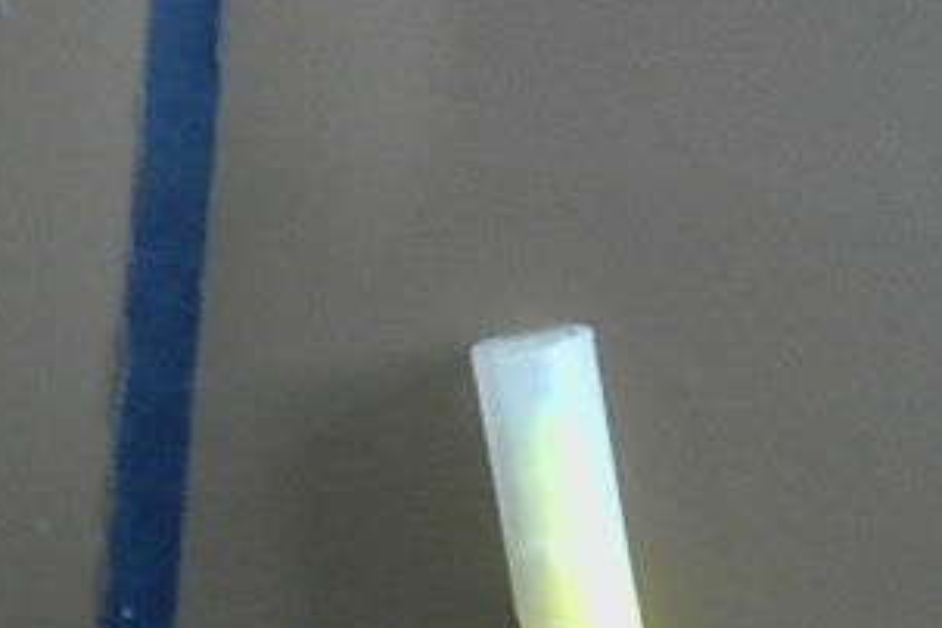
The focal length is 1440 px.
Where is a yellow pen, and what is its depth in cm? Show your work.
Pixel: (539, 390)
Endpoints: (521, 624), (635, 604)
Apparent size = sqrt((635 - 521)^2 + (624 - 604)^2) = 116 px
Physical size: about 1.4 cm
Depth = focal length * physical size / apparent size = 1440 * 1.4 / 116 = 17.4 cm
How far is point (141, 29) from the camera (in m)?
0.19
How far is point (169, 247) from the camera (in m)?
0.19
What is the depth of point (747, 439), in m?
0.19
